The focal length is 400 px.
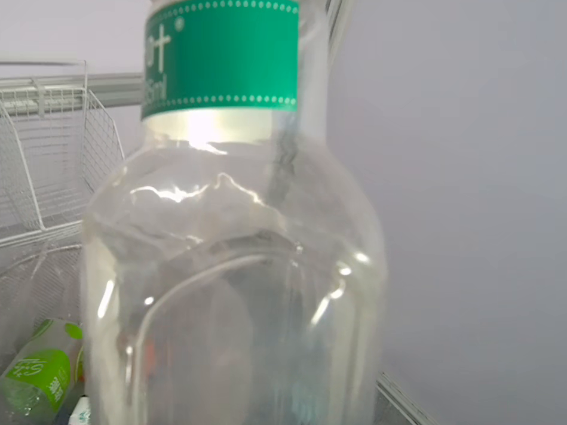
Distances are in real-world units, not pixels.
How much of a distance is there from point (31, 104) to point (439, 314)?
0.697 meters

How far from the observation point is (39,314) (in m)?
0.403

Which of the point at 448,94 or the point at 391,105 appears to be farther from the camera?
the point at 391,105

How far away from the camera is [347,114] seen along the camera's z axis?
0.780 m

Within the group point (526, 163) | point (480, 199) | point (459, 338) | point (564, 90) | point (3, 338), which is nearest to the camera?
point (3, 338)

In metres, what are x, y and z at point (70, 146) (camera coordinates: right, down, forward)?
(-0.303, -0.088, 0.532)

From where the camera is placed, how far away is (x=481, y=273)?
679 mm

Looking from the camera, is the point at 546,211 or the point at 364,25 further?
the point at 364,25

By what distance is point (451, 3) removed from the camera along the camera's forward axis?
2.088ft

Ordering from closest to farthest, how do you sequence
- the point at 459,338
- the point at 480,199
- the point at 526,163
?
the point at 526,163, the point at 480,199, the point at 459,338

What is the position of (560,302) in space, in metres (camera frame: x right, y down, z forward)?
(0.369, 0.116, 0.620)

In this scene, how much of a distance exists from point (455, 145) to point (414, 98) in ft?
0.311

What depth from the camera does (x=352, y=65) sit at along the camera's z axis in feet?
2.487

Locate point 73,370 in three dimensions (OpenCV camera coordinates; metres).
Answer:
(-0.218, 0.154, 0.385)

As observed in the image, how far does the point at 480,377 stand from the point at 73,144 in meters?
0.721

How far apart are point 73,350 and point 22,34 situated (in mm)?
342

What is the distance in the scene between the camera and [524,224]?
63.0 centimetres

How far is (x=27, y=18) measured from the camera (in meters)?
0.426

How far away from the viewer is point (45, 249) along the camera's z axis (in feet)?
1.298

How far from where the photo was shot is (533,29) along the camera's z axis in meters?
0.580

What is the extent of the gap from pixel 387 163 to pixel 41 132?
0.557 meters

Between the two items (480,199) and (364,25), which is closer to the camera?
(480,199)

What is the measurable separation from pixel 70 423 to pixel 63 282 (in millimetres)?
149
